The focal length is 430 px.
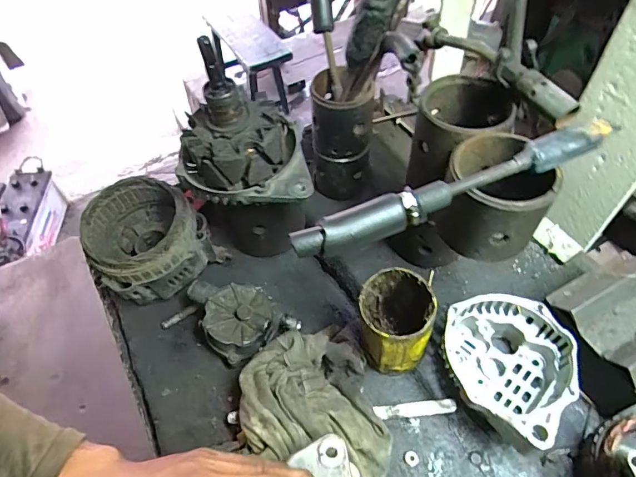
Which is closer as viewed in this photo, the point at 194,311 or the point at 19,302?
the point at 194,311

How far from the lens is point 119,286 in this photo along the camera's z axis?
523 millimetres

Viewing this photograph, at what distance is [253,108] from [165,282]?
24.0 centimetres

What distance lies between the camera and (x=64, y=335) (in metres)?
1.535

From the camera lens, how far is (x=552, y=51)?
1.690 m

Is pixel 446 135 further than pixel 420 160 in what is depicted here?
No

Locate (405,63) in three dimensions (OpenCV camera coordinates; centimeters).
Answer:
(7.2, -14.4, 35.8)

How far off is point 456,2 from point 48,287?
1.649 metres

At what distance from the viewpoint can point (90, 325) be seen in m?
1.550

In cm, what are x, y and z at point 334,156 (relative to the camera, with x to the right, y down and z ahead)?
(2.2, -10.8, 57.2)

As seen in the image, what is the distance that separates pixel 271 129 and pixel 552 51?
5.537ft

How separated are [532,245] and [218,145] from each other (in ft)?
1.376

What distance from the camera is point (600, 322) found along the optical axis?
16.89 inches

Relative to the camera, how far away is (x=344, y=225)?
0.319 metres

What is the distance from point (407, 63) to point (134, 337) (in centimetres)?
45.5

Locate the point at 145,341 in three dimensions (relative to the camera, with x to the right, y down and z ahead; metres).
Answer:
(-0.218, 0.130, 0.549)

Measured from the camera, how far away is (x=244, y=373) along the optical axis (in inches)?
18.49

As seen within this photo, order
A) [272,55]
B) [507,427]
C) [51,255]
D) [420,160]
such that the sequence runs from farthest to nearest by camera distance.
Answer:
[272,55], [51,255], [420,160], [507,427]

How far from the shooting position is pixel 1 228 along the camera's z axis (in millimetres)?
1815

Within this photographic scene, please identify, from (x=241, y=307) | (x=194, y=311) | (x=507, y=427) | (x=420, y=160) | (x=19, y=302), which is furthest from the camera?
(x=19, y=302)

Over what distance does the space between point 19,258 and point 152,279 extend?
1.619 metres

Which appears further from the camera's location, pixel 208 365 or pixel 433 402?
pixel 208 365

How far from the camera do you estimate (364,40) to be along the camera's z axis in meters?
0.421
